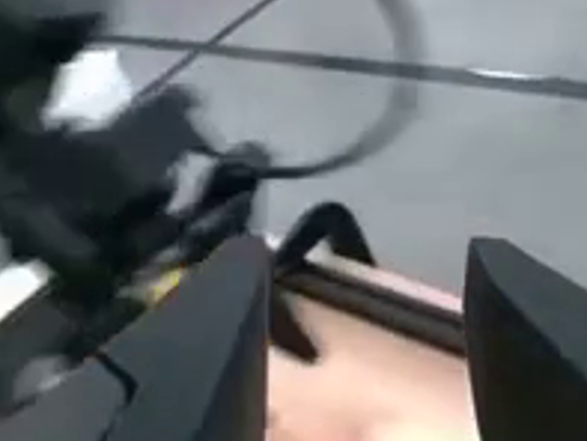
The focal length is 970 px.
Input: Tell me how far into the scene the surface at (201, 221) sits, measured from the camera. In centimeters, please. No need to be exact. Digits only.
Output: 45
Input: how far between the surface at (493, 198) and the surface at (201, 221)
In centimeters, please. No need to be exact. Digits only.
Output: 185
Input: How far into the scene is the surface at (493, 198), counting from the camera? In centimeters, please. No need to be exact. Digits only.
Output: 223
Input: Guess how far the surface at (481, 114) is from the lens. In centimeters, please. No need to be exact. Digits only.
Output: 254
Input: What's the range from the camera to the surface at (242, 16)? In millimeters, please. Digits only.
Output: 3732
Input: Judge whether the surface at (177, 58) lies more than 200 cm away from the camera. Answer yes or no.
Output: Yes.
